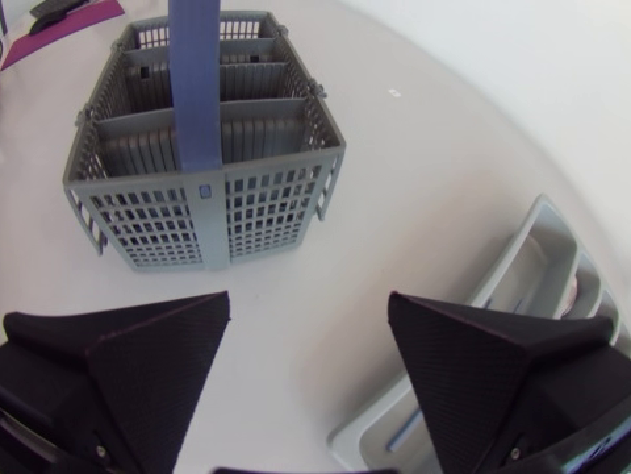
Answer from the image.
the spot at (189, 154) distance from lens = 4.5 inches.
Euclidean distance the spot at (262, 174) to the spot at (537, 240) = 13.7 inches.
less depth (the spot at (118, 211) vs the spot at (268, 292)) = The spot at (118, 211).
range to the spot at (195, 227) = 6.4 inches.
the spot at (395, 381) range from camera = 7.0 inches.
